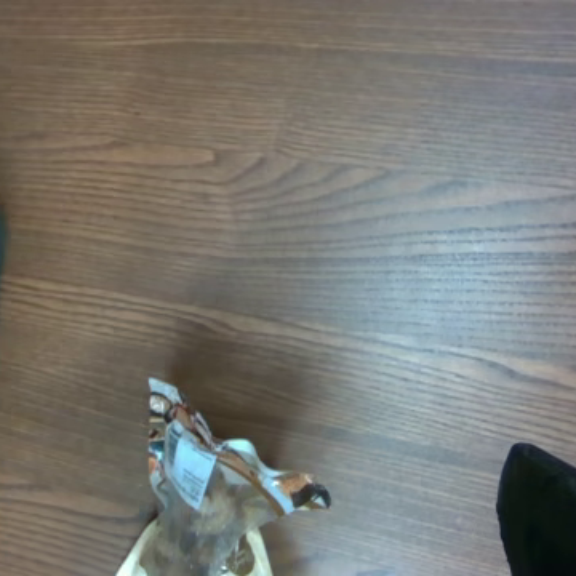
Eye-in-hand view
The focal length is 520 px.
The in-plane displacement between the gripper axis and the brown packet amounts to 0.004 metres to the right and 0.170 metres down.
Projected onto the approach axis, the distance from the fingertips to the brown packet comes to 0.150 metres.
